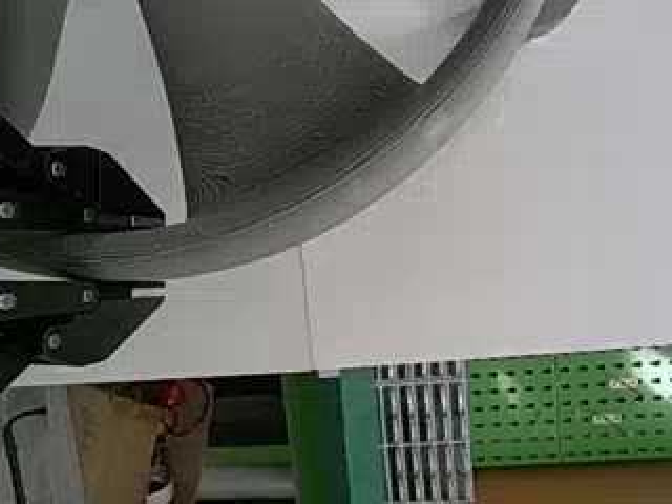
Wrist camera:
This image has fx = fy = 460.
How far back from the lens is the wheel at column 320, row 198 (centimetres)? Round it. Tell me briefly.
12 cm or so.
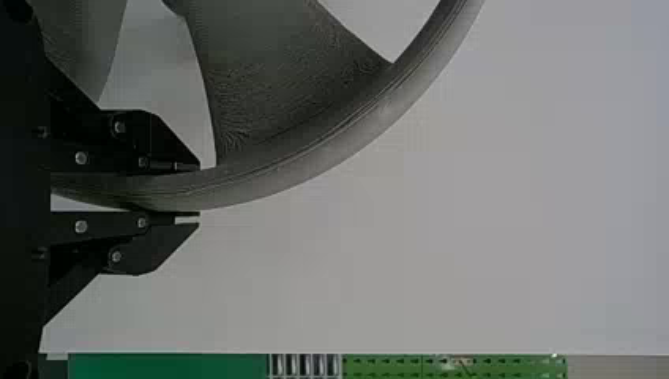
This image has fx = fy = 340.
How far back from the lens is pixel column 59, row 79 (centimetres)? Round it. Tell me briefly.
10 cm or so.
